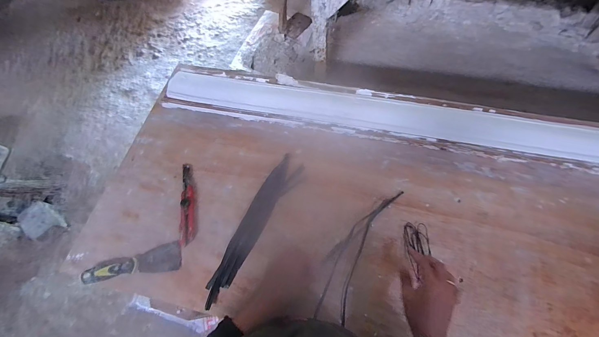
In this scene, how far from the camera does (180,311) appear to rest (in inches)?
21.70

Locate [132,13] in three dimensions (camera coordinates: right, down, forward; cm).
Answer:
(-134.1, -124.0, 212.7)

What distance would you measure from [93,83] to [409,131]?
2.21m

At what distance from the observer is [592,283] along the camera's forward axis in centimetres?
50.9

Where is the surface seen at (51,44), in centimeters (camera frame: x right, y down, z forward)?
(-189.9, -94.7, 203.1)

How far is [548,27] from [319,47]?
179.3 centimetres

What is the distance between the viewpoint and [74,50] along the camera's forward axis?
2.03 meters

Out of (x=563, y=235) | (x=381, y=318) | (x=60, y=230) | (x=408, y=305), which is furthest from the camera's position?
(x=60, y=230)

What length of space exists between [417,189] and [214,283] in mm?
474

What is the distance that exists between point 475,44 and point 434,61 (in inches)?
10.94

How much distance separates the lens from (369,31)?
2.01 m

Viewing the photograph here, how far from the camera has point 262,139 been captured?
67.4cm

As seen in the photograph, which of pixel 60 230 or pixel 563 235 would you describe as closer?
pixel 563 235

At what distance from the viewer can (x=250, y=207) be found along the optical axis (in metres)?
0.59

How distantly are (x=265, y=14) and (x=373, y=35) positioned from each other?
848mm

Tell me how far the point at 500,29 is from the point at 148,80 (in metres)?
2.60

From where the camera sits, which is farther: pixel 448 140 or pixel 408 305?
pixel 448 140

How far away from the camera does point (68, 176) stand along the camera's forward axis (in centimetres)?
159.2

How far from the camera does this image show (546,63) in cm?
175.6

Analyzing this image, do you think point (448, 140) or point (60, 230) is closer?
point (448, 140)

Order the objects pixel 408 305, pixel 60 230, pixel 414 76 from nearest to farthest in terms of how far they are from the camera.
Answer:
pixel 408 305 → pixel 60 230 → pixel 414 76

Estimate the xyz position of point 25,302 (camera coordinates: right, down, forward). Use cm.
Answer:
(-132.0, 64.6, 127.6)

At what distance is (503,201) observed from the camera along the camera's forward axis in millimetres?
586
